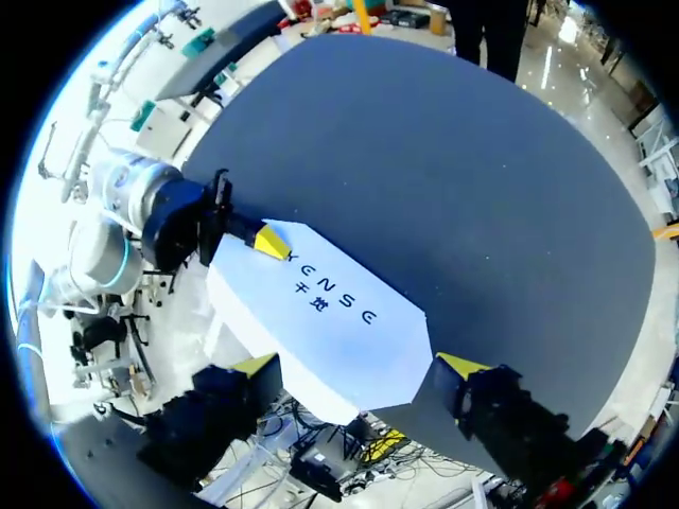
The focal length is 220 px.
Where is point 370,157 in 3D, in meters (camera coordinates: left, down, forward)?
(-0.025, -0.177, 0.312)

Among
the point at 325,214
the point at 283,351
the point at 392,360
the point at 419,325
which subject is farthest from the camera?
the point at 325,214

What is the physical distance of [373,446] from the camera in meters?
0.93

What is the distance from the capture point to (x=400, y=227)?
0.29m

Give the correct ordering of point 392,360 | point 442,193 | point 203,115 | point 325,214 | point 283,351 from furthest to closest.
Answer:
point 203,115 > point 325,214 > point 442,193 > point 392,360 > point 283,351

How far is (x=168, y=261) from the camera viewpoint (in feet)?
0.57

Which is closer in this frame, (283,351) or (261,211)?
(283,351)

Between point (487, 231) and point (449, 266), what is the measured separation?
0.08 metres

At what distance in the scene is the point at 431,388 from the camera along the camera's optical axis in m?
0.27

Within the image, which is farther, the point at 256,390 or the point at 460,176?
the point at 460,176

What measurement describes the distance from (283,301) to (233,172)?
0.35m

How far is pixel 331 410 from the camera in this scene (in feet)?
0.55

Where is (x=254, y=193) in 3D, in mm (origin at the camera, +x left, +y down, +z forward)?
(184, -143, 360)

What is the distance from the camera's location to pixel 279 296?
0.20m

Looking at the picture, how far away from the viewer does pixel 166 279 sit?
1.54 meters

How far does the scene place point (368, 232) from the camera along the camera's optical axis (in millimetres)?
305

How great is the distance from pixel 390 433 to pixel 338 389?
1.09m

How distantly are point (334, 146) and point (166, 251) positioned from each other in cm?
29.5

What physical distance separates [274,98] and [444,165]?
41.9 centimetres

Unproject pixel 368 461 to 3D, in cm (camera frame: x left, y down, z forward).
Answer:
(-8.2, 110.3, 93.6)

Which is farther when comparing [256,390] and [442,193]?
[442,193]

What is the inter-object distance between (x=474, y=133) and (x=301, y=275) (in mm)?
347

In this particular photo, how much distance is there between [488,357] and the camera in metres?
0.25
